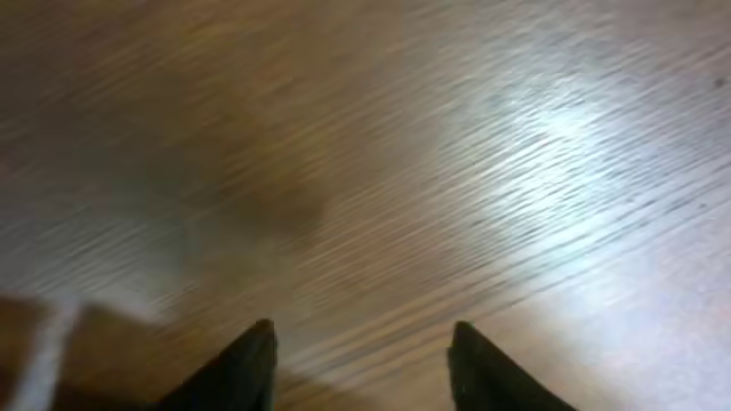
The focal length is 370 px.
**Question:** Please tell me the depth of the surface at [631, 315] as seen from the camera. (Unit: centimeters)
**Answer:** 17.2 cm

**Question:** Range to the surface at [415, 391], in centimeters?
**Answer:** 16.6 cm

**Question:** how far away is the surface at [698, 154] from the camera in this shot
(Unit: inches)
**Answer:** 5.2 in

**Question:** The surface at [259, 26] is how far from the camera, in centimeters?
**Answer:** 8.7 cm

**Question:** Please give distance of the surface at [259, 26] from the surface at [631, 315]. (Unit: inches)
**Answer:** 7.7 in

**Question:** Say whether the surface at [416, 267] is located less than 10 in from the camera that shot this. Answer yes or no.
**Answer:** yes

